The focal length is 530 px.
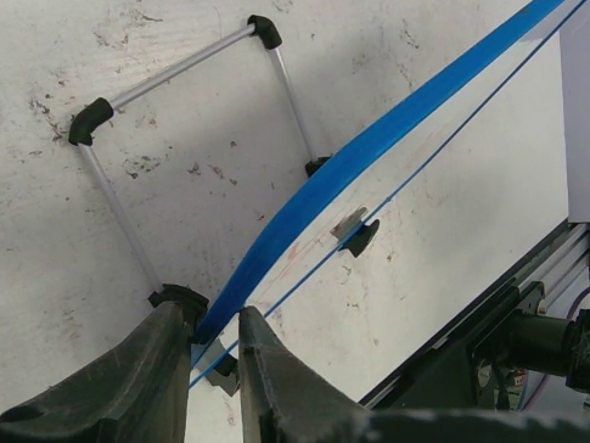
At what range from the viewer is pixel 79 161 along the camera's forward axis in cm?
24.5

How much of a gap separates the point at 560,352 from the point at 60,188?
1.709 ft

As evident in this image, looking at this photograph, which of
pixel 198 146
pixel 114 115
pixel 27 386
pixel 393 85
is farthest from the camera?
pixel 393 85

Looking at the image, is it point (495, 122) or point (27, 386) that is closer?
point (27, 386)

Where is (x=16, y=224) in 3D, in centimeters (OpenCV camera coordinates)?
(-12.5, 0.1, 22.3)

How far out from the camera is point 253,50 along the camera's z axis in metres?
0.329

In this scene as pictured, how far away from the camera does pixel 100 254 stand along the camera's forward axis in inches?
9.98

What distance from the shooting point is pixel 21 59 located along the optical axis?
22.5cm

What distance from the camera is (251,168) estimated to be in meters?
0.330

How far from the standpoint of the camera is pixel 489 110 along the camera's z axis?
1.888 feet

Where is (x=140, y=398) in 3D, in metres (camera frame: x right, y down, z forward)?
(-0.024, 0.027, 0.078)

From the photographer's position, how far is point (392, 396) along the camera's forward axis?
1.501 ft

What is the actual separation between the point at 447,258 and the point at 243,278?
423mm

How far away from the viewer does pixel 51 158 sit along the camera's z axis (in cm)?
23.5

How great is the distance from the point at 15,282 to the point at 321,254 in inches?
8.42

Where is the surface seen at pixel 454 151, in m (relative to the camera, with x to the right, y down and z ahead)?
(0.148, -0.065, 0.523)

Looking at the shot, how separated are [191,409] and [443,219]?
31.3 cm

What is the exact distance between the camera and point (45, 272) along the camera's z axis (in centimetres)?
23.3

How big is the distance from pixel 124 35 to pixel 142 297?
5.31 inches

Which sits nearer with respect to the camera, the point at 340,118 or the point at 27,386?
the point at 27,386

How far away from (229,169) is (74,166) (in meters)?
0.098

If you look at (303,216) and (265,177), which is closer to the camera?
(303,216)

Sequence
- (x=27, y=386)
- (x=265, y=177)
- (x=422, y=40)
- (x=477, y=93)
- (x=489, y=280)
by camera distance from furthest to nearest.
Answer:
1. (x=489, y=280)
2. (x=477, y=93)
3. (x=422, y=40)
4. (x=265, y=177)
5. (x=27, y=386)
